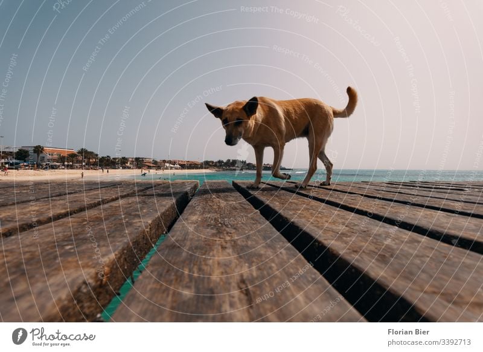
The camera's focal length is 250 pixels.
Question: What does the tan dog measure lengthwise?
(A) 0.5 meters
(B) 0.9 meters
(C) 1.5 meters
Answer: (B) 0.9 meters

